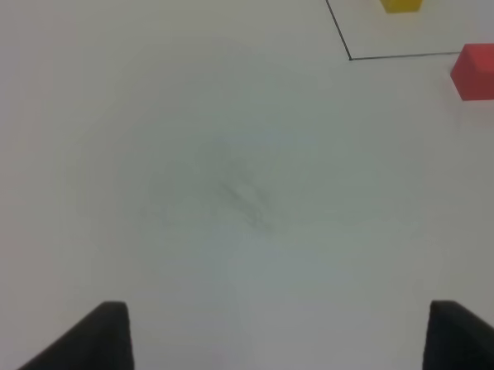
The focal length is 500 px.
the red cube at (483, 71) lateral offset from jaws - 18.2 centimetres right.
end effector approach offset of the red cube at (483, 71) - 33.8 centimetres.
